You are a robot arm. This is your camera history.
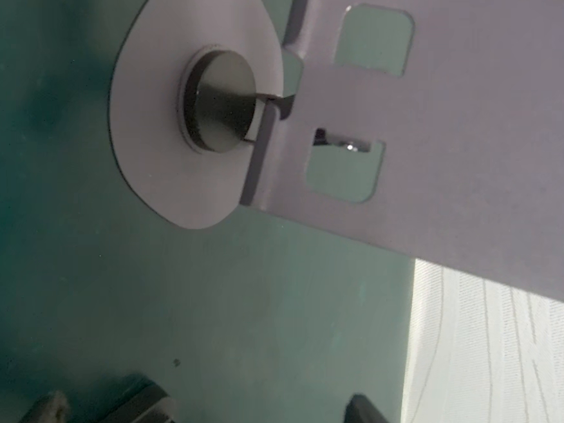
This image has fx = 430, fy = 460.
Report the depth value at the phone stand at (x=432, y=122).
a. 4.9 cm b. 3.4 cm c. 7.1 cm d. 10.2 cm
d
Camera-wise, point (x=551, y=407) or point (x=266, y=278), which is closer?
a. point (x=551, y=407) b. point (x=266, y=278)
b
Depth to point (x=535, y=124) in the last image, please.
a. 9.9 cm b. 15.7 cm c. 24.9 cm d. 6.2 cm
a
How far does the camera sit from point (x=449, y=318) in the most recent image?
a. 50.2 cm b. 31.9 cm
a
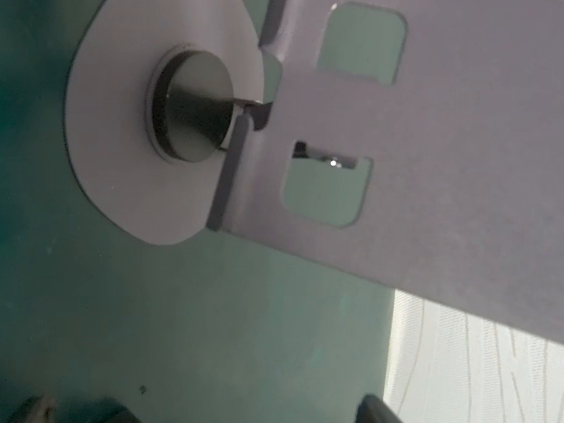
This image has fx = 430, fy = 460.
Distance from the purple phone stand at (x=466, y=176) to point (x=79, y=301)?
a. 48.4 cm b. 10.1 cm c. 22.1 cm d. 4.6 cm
b
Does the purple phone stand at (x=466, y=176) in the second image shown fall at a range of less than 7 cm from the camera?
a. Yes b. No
b
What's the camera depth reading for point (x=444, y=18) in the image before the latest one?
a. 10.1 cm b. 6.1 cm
a
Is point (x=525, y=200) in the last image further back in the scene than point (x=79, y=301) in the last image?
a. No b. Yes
a
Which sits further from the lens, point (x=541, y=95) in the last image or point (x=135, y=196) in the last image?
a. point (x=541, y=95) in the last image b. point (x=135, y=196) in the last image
b
